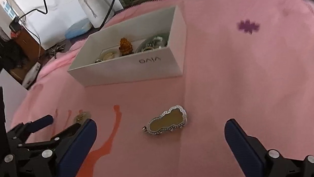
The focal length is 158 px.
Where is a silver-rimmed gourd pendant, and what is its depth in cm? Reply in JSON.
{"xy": [167, 119], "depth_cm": 15.2}
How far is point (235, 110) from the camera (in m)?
0.133
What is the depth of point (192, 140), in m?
0.133
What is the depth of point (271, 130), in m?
0.105
